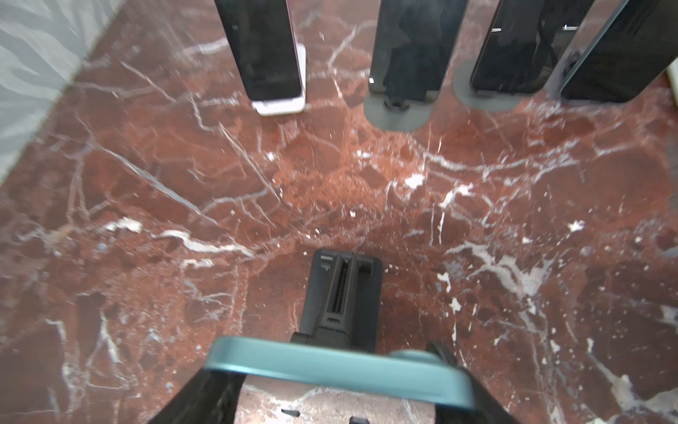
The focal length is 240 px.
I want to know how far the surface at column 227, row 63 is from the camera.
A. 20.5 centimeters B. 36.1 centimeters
B
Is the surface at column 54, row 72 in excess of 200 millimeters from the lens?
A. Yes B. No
A
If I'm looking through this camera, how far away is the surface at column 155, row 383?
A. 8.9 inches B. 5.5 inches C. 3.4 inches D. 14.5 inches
A
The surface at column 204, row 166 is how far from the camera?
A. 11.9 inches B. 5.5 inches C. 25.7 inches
A
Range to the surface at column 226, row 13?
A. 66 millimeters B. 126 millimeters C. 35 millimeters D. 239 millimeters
D
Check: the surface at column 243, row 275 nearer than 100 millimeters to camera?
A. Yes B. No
B
